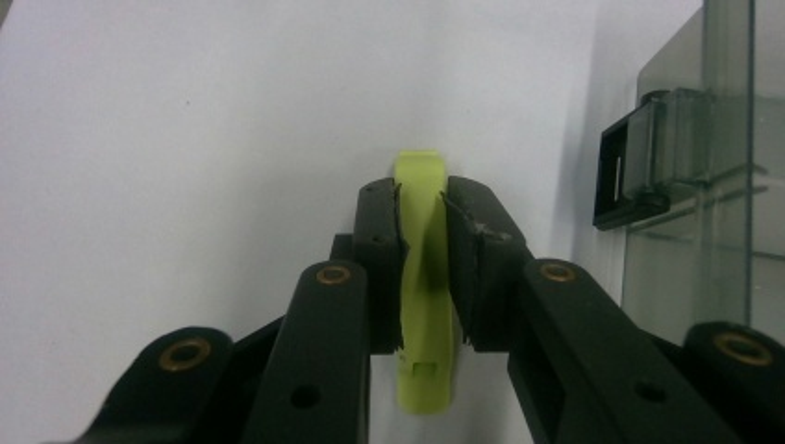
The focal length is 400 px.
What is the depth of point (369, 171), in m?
0.11
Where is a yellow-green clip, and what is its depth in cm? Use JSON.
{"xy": [424, 278], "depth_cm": 8.6}
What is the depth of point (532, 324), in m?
0.07
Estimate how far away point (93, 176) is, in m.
0.12
